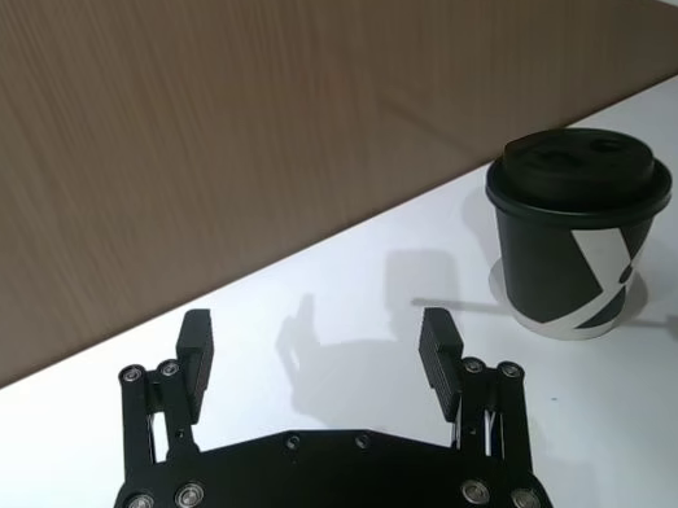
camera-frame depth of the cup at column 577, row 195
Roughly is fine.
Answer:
roughly 10 in
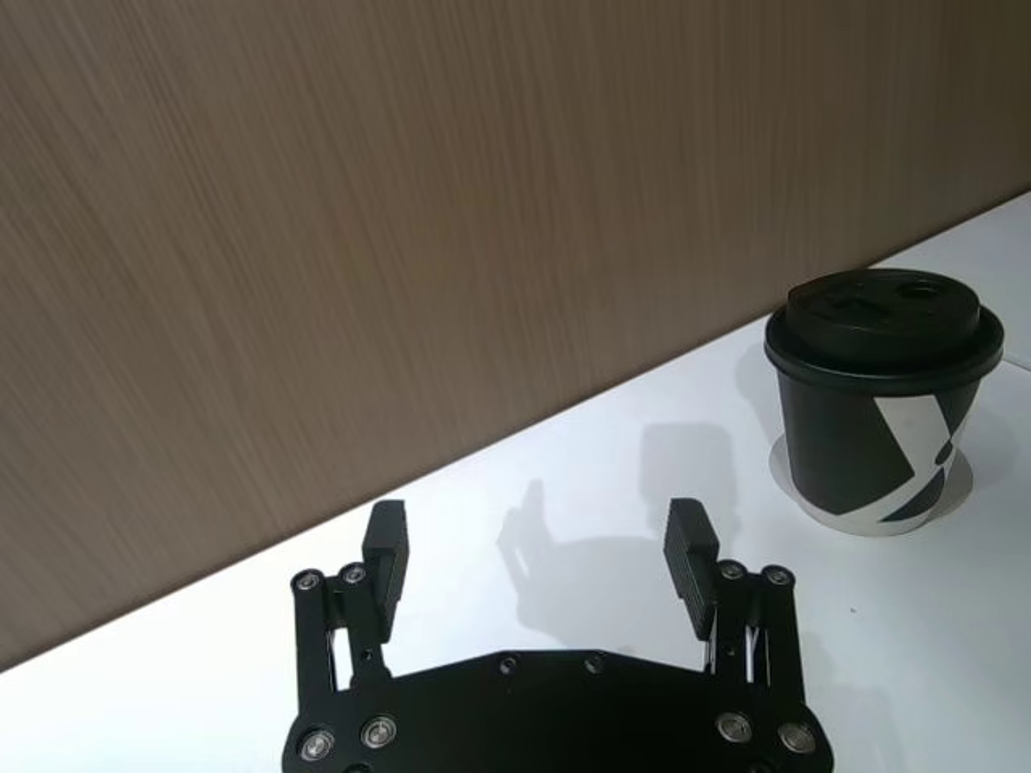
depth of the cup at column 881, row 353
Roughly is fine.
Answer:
roughly 10 in
